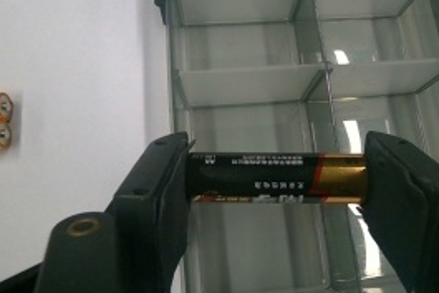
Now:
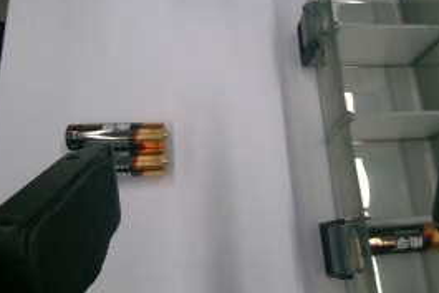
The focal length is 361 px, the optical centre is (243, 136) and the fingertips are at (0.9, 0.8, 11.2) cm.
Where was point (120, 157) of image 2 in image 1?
out of view
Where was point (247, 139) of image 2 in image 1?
[101, 108]
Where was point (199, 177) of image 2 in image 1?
[45, 150]
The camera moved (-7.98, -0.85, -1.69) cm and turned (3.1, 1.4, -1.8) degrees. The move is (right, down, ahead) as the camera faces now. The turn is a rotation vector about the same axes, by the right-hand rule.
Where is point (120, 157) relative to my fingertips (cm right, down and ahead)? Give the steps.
In image 1: out of view, so can't triangulate
Depth by eye ≈ 17.8 cm
Right of the camera = (x − centre x) × depth ÷ focal length = (120 − 243) × 17.8 ÷ 361 = -6.1 cm
Down from the camera = (y − centre y) × depth ÷ focal length = (157 − 136) × 17.8 ÷ 361 = 1.0 cm
Offset = (right, down, depth) − fingertips = (-6.1, 1.0, 17.8) − (0.9, 0.8, 11.2) = (-7.0, 0.2, 6.6) cm
Between the fingers? no
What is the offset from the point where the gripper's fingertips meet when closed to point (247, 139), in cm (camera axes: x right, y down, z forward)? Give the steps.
In image 1: (101, 108)
Lens distortion: small
Without the rotation = (101, 108) rotated by (-3.1, -1.4, 1.8) degrees = (92, 123)
Parallax in x = 92 − 247 = -155 px
Pixels from centre = 92 − 243 = -151 px
Depth = (focal length × move right − pixels from centre × move ahead) ÷ parallax = (361 × (-7.98) − (-151) × (-1.69)) ÷ (-155) = (-2880.78 − 255.19) ÷ (-155) = -3135.97 ÷ (-155) = 20.2 cm
Right of the camera = (x − centre x) × depth ÷ focal length = (247 − 243) × 20.2 ÷ 361 = 0.2 cm
Down from the camera = (y − centre y) × depth ÷ focal length = (139 − 136) × 20.2 ÷ 361 = 0.2 cm
Offset = (right, down, depth) − fingertips = (0.2, 0.2, 20.2) − (0.9, 0.8, 11.2) = (-0.7, -0.6, 9.0) cm
Between the fingers? no
